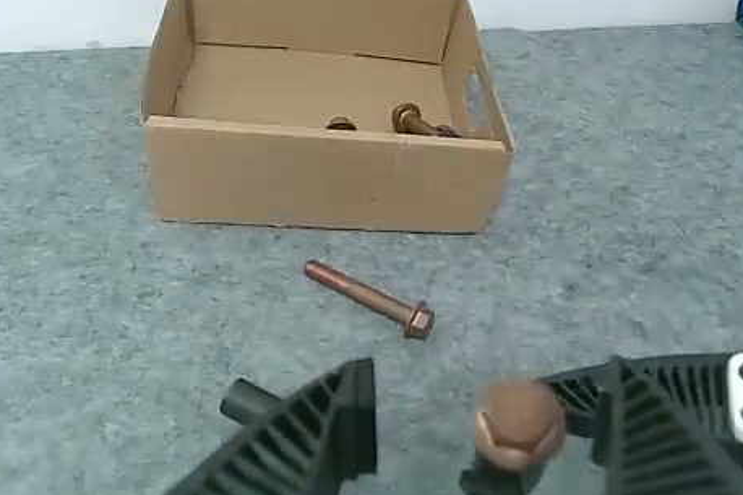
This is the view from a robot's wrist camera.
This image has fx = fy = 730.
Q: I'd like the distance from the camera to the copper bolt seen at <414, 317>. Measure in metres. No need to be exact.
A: Somewhere near 0.37 metres.
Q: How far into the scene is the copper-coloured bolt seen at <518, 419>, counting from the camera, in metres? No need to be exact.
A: That's 0.15 metres.
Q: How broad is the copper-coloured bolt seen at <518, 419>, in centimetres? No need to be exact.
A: Probably around 2 centimetres.
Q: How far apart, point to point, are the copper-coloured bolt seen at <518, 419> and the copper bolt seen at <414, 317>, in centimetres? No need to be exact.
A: It's about 22 centimetres.
